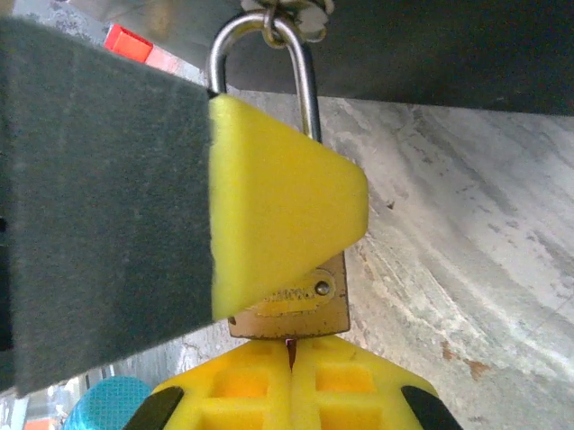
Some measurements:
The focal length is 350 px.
**Question:** What's the front-to-back distance from the spot at pixel <86, 63> to the spot at pixel <527, 348>, relative to the camera, in centimeters? Leave out the unit.
**Answer:** 2.7

**Question:** So how far away from us is the spot at pixel <384, 289> in this picture, in centimeters? Leave out the unit.
**Answer:** 10.8

**Question:** I want to know how far the spot at pixel <365, 229> is from the camera. (in centimeters) Leave out the unit.
**Answer:** 7.5

**Question:** Can you tell me which is farther away, the spot at pixel <411, 213> or the spot at pixel <272, 406>?
**Answer:** spot at pixel <411, 213>

**Question:** If you stretched a string from the spot at pixel <384, 289> straight to the spot at pixel <78, 216>, how long would it be, in centimeters? Leave out the unit.
**Answer:** 8.6

**Question:** How far is the spot at pixel <365, 229> from the spot at pixel <86, 63>, in centimeters? Leave out the unit.
**Answer:** 5.8

**Question:** Please tell me the depth of the spot at pixel <78, 216> as seen from the camera. (in centimeters) Leave out the unit.
**Answer:** 5.3

